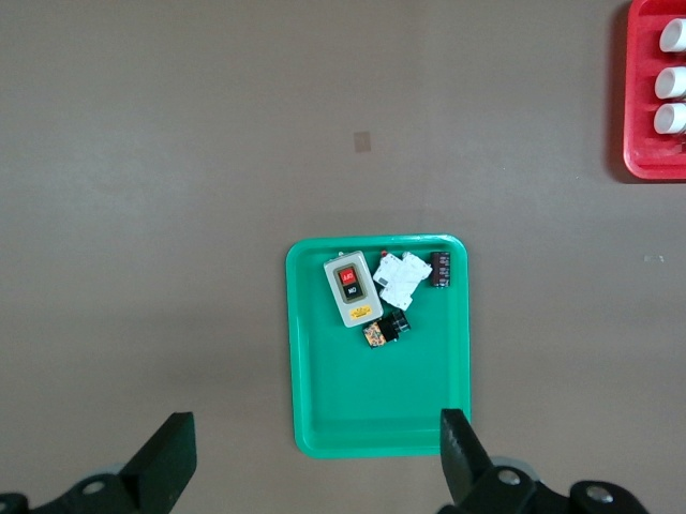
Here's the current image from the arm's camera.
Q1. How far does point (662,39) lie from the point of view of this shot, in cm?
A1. 58.4 cm

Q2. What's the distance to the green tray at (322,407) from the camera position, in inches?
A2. 25.3 in

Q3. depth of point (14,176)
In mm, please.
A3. 623 mm

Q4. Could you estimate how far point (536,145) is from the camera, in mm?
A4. 611 mm

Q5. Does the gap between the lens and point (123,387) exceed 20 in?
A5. yes

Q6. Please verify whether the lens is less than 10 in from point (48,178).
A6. no

